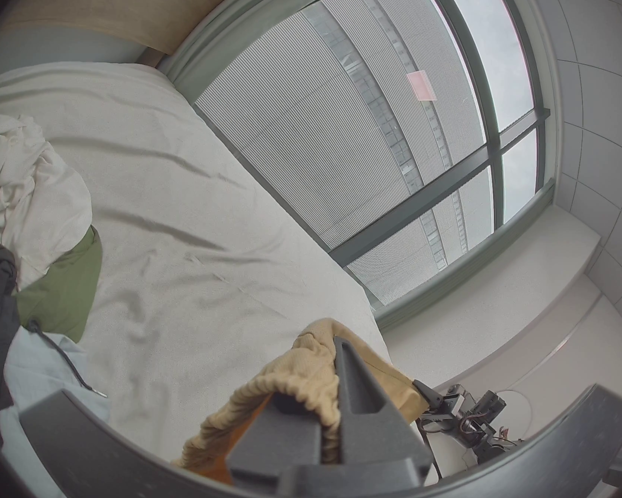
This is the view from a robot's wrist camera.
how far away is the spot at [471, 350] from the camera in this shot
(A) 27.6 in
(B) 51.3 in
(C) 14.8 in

B

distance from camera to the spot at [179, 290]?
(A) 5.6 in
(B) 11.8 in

B

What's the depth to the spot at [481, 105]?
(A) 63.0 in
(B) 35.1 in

B

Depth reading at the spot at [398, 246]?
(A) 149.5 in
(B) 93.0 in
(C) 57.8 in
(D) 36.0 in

C

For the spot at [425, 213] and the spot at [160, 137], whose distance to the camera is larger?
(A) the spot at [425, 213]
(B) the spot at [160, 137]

A

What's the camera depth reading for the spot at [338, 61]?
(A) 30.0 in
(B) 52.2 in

A

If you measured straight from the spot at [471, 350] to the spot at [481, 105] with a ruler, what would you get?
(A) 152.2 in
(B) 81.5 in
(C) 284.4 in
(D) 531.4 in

B

